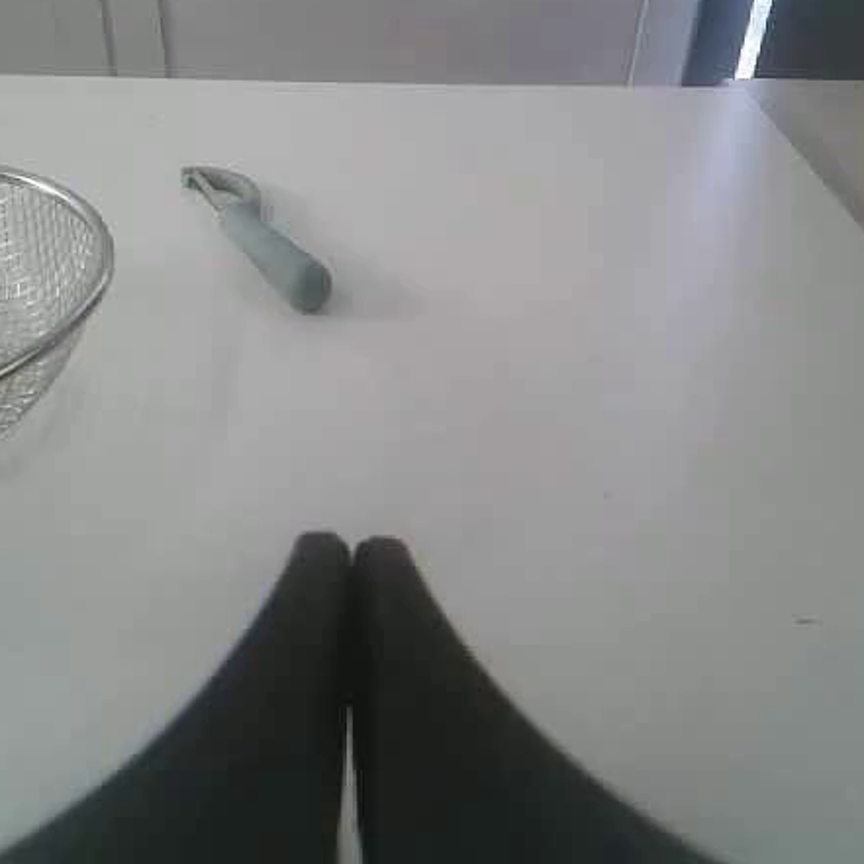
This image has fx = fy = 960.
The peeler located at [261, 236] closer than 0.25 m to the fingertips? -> nope
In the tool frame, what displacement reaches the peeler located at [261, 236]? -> 0.042 m left, 0.040 m down, 0.376 m forward
